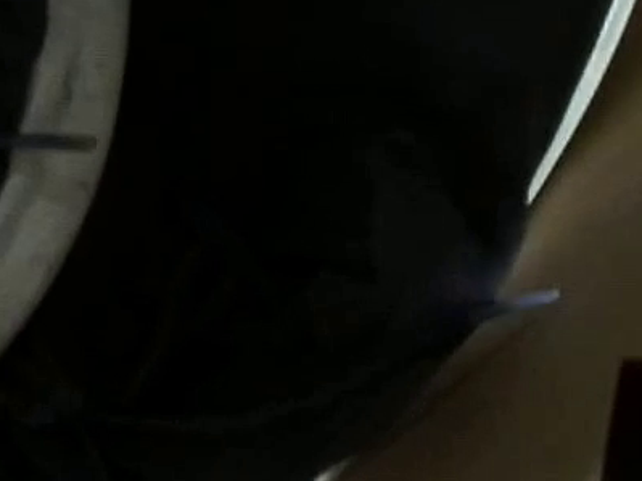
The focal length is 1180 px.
Input: Give me the range from the camera to the surface at (x=337, y=386). In cm, please. Leave out the unit.
Output: 23.0
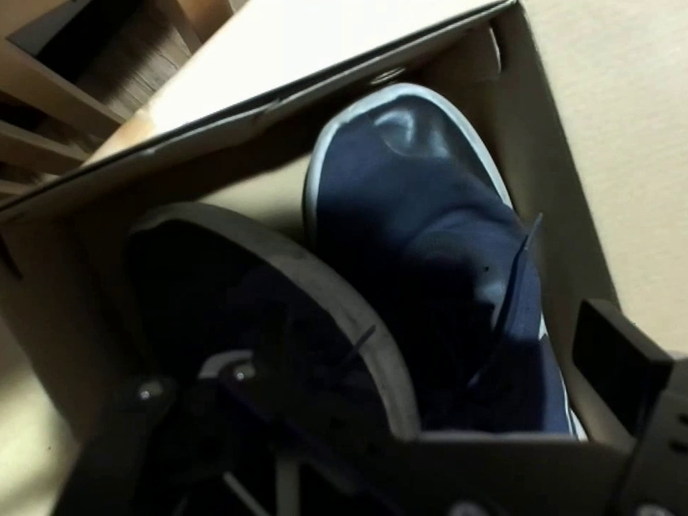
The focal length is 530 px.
Input: Give me the range from the camera to the surface at (x=406, y=377). In cm, please. Leave out the unit.
Output: 25.4
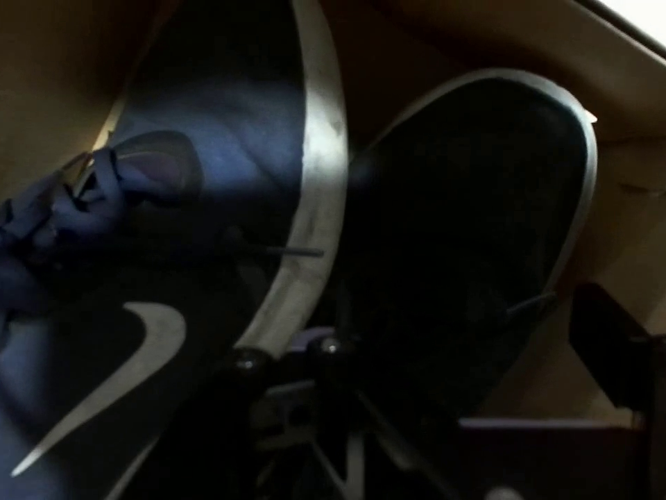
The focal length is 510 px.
Input: Give me the range from the camera to the surface at (x=608, y=451). In cm, please. Leave out the unit.
Output: 8.6
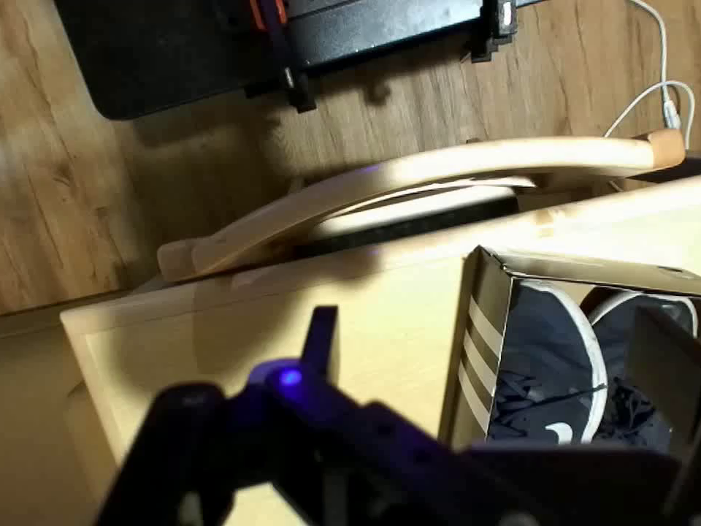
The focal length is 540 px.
Input: Give me the range from the camera to the surface at (x=359, y=108). In cm, please. Leave out the unit.
Output: 129.4
